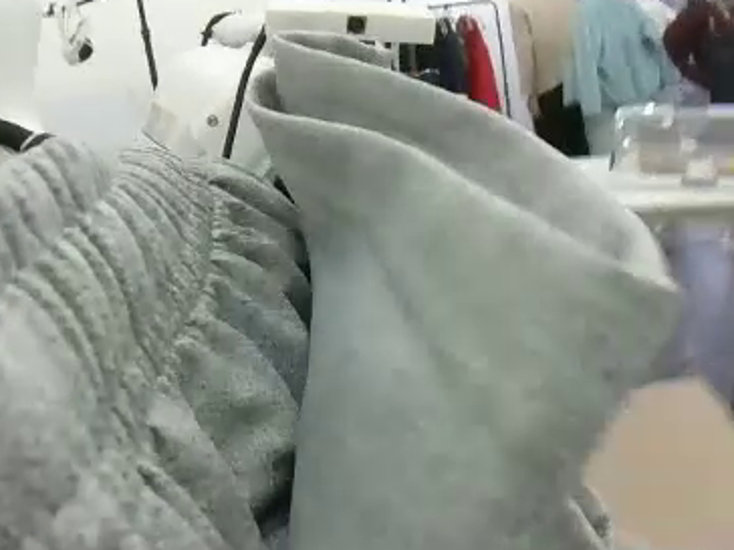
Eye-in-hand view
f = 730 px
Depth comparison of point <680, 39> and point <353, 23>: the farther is point <680, 39>.
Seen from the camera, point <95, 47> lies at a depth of eight feet.
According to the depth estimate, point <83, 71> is eight feet from the camera.
